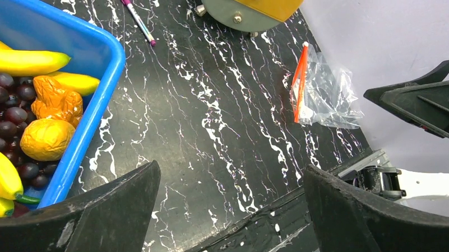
Q: Looking at the image, how far left or right of the fingertips is the blue bin at <38, 28>? Answer in a sentence.
A: The horizontal offset in the image from the tool tip to the blue bin at <38, 28> is 25.4cm to the left.
Q: Fingertips: closer than 79cm to the banana at <22, 63>? True or false?
A: true
Q: remaining end effector advance to the blue bin at <38, 28>? Answer in a sentence.
A: Moving straight along its axis, the tool tip reaches the level of the blue bin at <38, 28> after 22.6cm.
